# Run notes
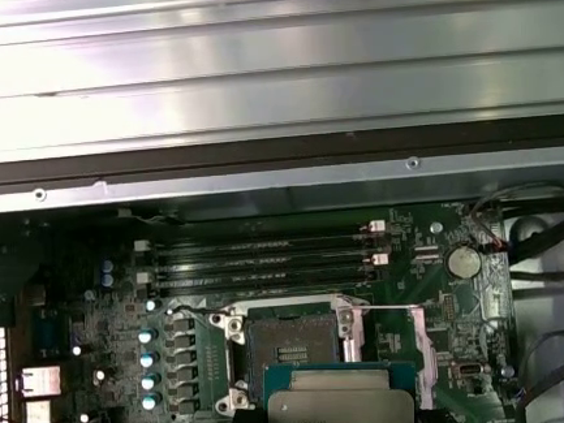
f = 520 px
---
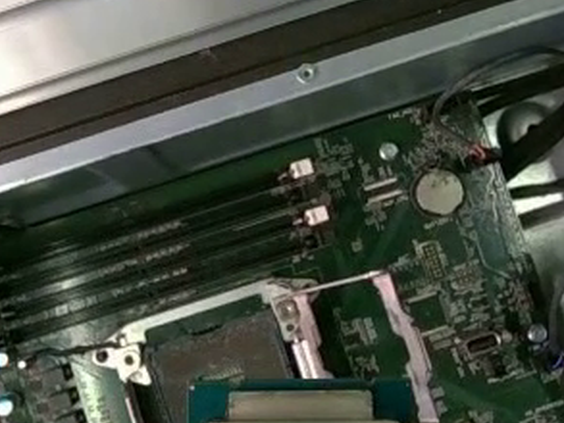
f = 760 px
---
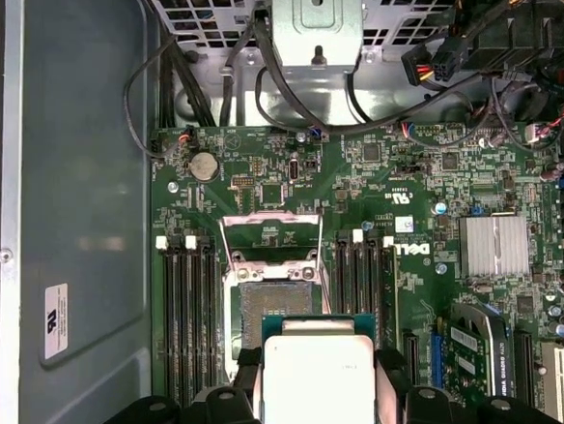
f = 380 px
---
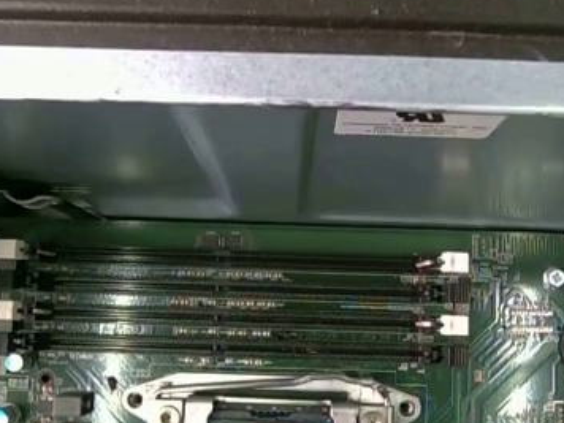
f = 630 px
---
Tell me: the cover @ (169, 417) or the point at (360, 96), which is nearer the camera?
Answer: the point at (360, 96)
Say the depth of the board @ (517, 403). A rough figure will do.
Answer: 0.21 meters
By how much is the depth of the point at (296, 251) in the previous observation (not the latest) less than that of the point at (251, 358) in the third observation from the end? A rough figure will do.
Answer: 0.05 meters
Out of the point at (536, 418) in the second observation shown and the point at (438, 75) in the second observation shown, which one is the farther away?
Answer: the point at (536, 418) in the second observation shown
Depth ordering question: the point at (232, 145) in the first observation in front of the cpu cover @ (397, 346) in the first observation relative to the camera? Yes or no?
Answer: yes
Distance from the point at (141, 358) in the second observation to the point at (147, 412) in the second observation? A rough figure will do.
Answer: 0.02 meters
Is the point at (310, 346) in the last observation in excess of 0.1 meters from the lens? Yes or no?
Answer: yes
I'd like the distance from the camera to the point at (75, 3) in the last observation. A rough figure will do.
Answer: 0.08 meters
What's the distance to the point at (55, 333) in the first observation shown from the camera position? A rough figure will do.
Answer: 0.33 meters
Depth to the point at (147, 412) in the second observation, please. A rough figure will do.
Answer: 0.33 meters
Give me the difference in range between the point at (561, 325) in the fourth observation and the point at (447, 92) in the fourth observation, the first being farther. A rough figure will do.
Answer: 0.14 meters
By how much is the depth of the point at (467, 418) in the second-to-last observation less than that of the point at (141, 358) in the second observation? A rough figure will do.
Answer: 0.23 meters
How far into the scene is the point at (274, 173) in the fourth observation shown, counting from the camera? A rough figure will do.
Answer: 0.16 meters
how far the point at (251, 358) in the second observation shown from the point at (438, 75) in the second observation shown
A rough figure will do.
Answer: 0.14 meters
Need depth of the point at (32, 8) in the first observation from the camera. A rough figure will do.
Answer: 0.38 meters
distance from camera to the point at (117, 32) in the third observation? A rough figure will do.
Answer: 0.23 meters
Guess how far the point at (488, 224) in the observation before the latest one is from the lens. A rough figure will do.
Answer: 0.27 meters
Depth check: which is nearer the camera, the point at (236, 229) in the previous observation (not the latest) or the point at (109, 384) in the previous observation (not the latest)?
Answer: the point at (109, 384) in the previous observation (not the latest)
